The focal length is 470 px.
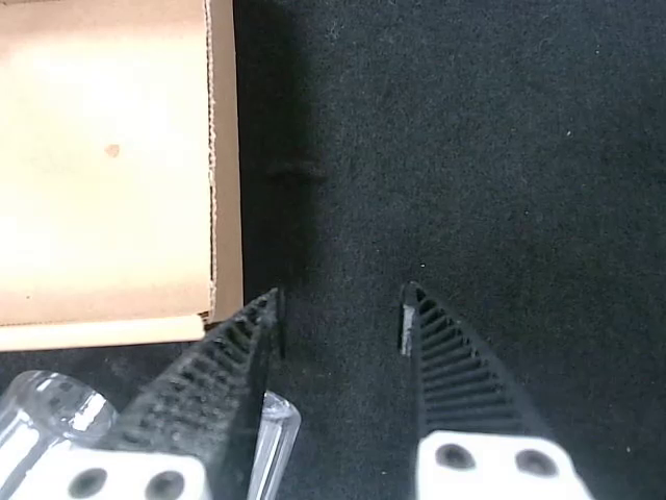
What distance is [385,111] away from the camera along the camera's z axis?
0.613ft

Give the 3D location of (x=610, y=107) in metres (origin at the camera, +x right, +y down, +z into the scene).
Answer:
(0.109, -0.052, 0.182)

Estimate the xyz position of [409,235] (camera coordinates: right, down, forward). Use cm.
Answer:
(3.2, -0.3, 18.1)

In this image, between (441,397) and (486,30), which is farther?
(486,30)

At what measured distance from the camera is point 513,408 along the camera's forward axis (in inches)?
3.63

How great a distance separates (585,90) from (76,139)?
0.202 meters

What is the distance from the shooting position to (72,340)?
0.429 feet

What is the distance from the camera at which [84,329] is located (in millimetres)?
130

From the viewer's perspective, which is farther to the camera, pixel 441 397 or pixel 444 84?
pixel 444 84

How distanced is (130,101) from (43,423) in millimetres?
127

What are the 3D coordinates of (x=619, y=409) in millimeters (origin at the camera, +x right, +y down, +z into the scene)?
(105, 60, 170)

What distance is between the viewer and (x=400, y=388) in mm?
175

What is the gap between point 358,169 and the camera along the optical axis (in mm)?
185

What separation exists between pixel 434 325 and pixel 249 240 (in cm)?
9.0

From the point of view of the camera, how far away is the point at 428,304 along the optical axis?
5.04 inches

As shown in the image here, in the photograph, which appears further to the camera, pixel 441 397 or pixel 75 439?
pixel 75 439

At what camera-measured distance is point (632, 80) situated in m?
0.183

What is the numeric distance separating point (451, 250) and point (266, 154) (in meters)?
0.081

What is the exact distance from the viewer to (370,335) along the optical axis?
177 millimetres

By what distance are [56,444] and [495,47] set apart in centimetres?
22.4

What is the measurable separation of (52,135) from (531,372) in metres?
0.207
